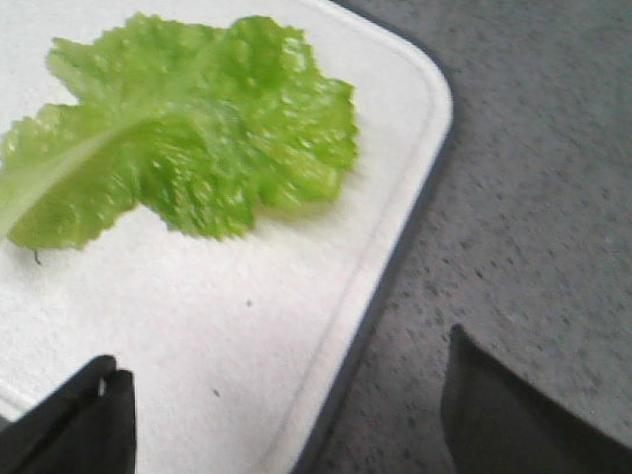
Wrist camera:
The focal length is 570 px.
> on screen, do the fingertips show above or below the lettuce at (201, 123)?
In the photo, the fingertips are below the lettuce at (201, 123).
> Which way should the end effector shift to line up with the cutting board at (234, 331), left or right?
Left, no doubt.
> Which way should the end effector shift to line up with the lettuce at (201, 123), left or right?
Left, no doubt.
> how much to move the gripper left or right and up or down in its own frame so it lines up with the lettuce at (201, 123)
The gripper should go 33 mm left and 34 mm up.
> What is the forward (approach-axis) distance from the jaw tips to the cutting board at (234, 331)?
Something like 92 mm.
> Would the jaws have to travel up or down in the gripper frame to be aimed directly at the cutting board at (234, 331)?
You'd move down.
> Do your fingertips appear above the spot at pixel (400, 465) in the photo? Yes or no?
Yes.
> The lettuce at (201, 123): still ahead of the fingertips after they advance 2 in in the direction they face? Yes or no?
yes
